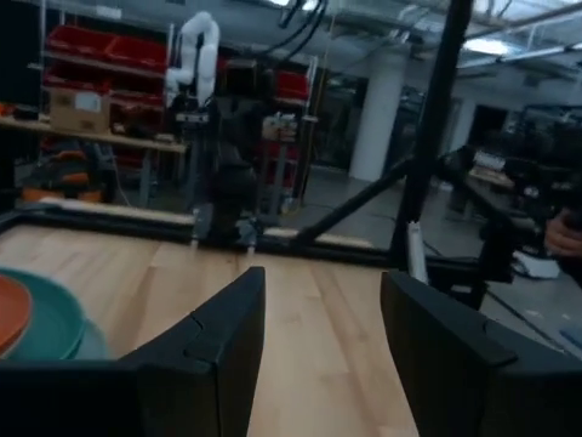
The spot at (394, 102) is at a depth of 5305 millimetres.
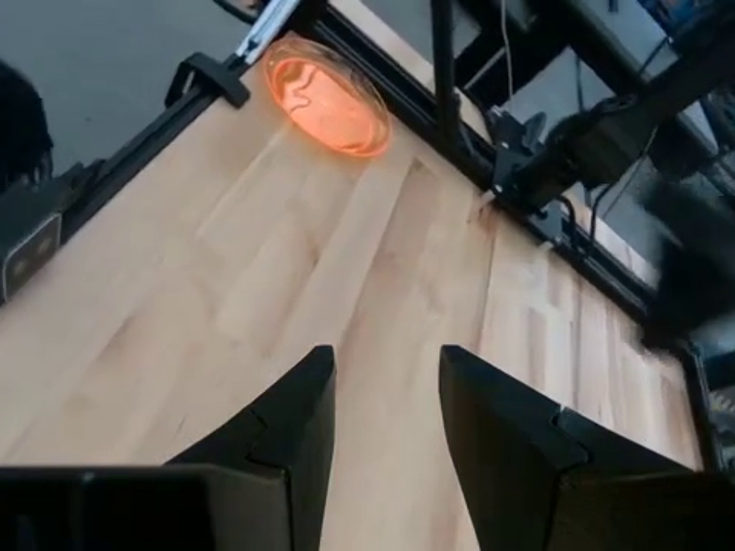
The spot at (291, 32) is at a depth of 550 millimetres.
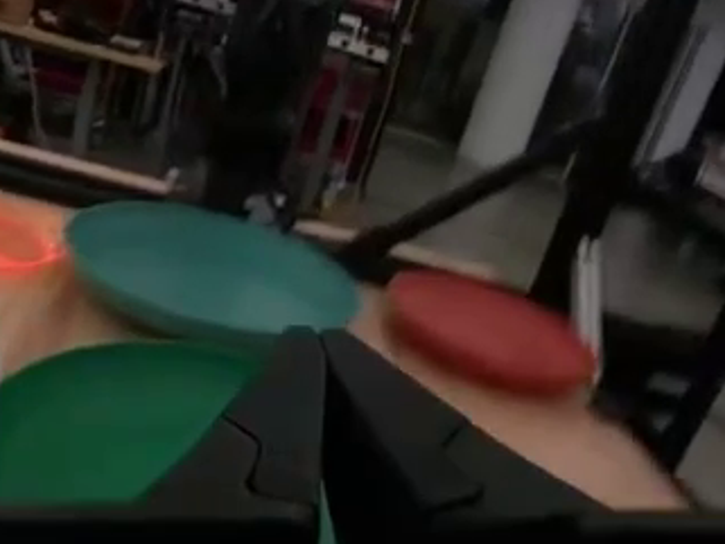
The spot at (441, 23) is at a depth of 5150 millimetres.
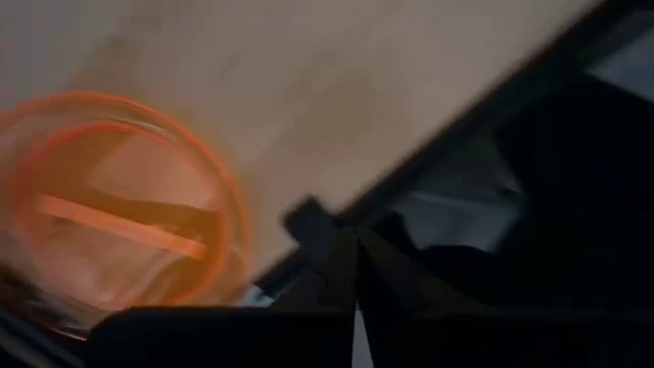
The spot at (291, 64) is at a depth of 175 millimetres.
